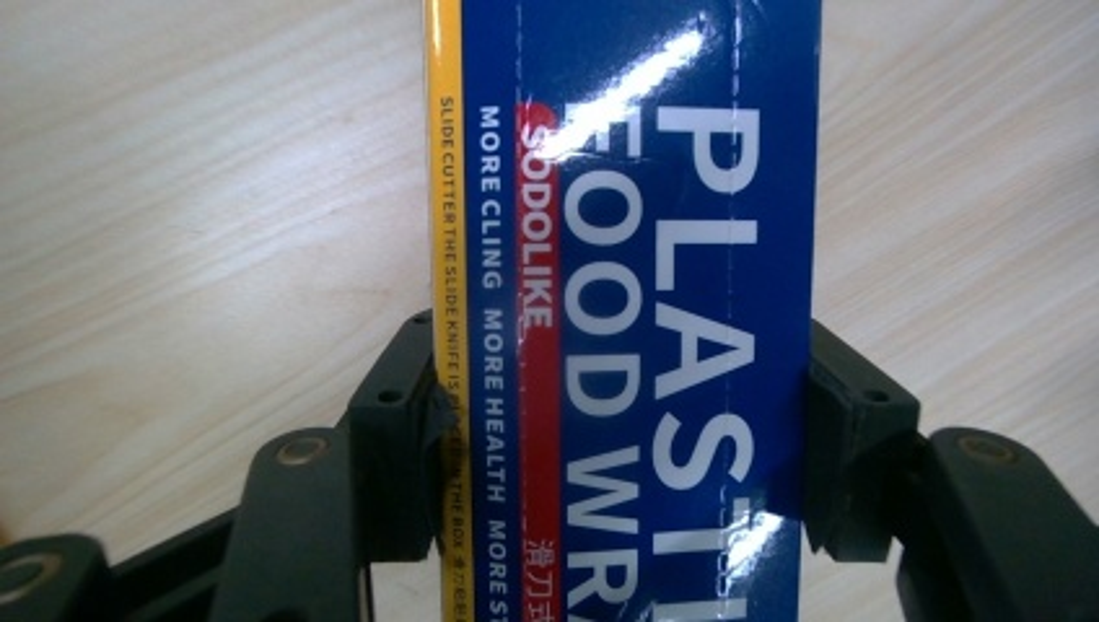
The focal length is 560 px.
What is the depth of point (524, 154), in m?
0.074
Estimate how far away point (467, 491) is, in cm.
8.1
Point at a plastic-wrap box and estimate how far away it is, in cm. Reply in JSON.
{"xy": [623, 110], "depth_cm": 7.5}
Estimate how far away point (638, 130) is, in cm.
7.5
